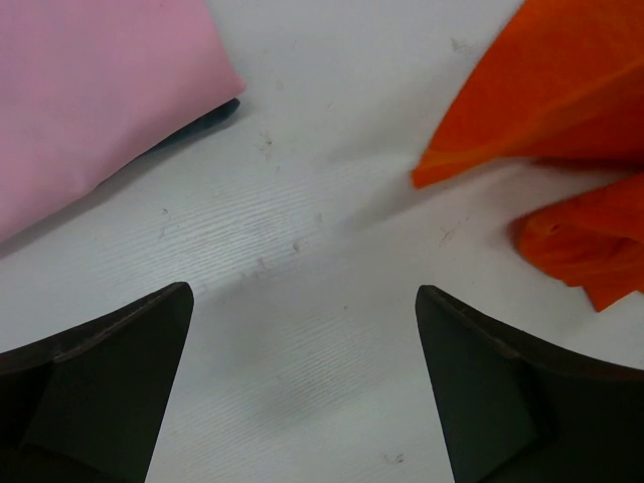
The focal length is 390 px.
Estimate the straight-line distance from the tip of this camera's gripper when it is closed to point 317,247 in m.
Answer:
0.165

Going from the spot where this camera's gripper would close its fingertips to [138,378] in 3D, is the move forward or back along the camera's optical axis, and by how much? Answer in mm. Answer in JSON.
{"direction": "back", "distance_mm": 42}

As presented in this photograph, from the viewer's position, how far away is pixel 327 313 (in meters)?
0.312

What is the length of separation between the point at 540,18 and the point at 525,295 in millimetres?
250

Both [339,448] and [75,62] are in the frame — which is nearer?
[75,62]

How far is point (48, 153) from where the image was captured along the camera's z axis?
0.792 feet

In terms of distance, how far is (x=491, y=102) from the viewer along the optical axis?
1.134 ft

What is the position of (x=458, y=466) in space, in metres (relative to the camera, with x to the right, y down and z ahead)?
(0.040, 0.062, 0.110)

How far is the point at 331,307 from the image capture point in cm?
31.3

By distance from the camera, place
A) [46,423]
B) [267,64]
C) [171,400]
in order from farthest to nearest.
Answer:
[267,64] → [171,400] → [46,423]

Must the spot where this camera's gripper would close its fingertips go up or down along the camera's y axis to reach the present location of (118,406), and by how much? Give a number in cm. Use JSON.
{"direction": "down", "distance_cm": 2.2}

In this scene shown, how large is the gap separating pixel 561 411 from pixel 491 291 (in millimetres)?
294

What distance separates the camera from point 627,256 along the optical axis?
33.8cm

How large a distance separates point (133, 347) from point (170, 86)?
195 millimetres

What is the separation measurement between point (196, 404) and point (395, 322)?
0.167 meters

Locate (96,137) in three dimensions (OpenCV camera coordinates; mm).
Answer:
(-139, -69, 245)

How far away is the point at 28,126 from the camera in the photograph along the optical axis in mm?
238

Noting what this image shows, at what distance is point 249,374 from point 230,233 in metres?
0.109

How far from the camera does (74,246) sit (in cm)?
28.4

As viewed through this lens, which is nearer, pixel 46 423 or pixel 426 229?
pixel 46 423

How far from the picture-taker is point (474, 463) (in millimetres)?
99

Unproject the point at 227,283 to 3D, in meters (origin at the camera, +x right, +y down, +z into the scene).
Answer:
(-0.069, 0.027, 0.301)

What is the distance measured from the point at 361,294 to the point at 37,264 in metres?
0.241

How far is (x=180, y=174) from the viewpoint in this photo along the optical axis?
11.77 inches

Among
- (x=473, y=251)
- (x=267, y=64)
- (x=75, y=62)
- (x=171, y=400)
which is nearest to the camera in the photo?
(x=75, y=62)

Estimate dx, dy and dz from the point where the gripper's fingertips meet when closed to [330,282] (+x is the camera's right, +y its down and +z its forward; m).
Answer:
(0.016, 0.011, 0.165)
